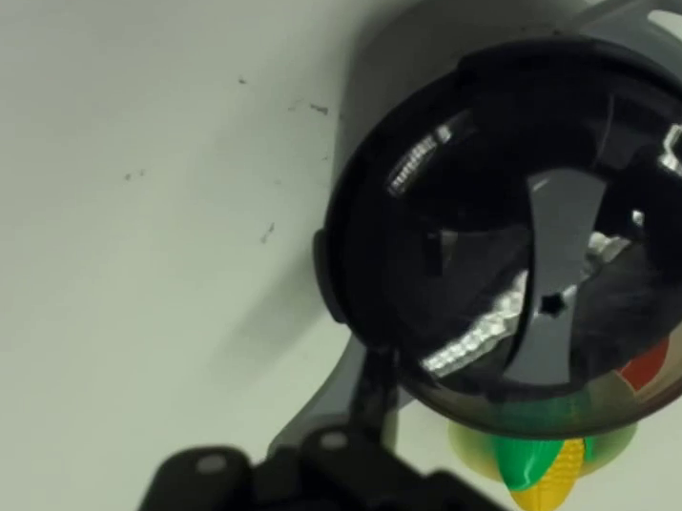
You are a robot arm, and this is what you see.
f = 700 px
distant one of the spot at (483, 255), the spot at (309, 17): the spot at (309, 17)
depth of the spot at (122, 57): 10.0 inches
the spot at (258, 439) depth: 14.2 inches
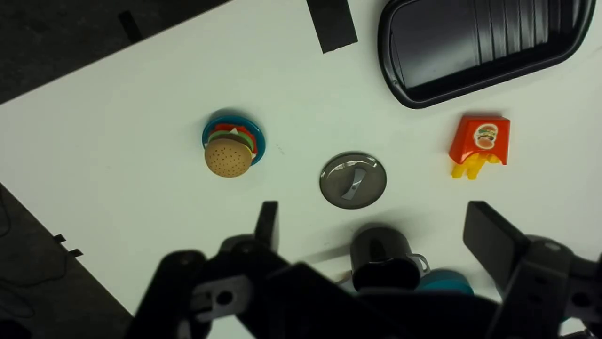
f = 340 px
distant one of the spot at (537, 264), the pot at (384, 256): the pot at (384, 256)
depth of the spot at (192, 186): 23.8 inches
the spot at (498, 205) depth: 24.0 inches
